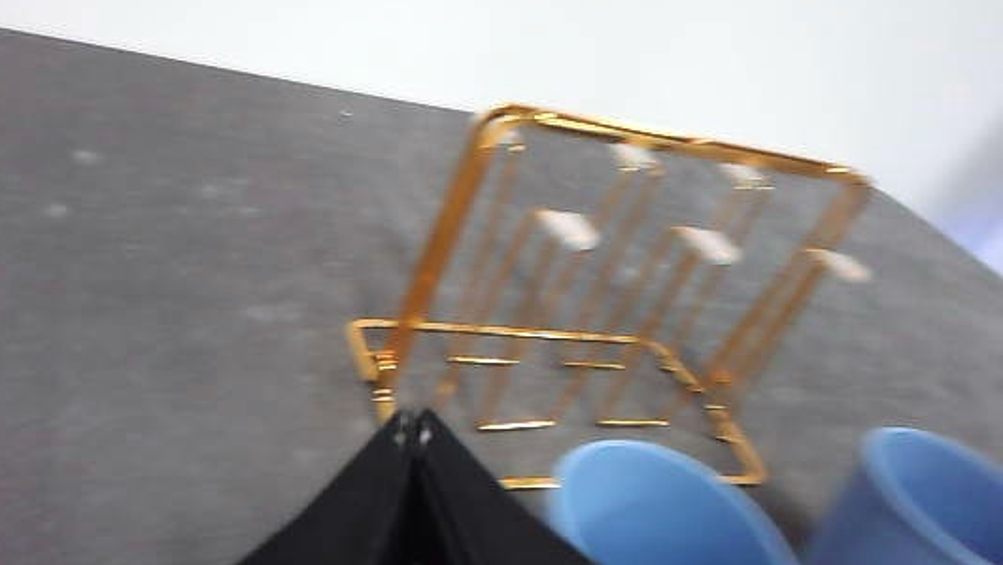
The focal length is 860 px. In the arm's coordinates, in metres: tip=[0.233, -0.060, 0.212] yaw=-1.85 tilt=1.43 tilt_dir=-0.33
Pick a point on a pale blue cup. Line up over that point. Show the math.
Pale blue cup: pixel (909, 539)
Going straight down, the gripper lands: below the image
Error right in the image ≈ 0.236 m
Error up in the image ≈ 0.139 m
Image right, in the arm's axes = (cos(yaw), sin(yaw)) = (cos(-1.85), sin(-1.85)) = (-0.276, -0.961)
Image up, in the arm's axes = (-sin(yaw), cos(yaw)) = (0.961, -0.276)
Move = error right × image right + error up × image up = 0.236 × (-0.276, -0.961) + 0.139 × (0.961, -0.276) = (0.068, -0.265) m
Target = tip + move = (0.233, -0.060) + (0.068, -0.265) = (0.301, -0.325) m
Distance to move = √(0.068² + (-0.265)²) = 0.274 m
Already lined up (within 0.02 m)? 0.274 ≥ 0.02, so no
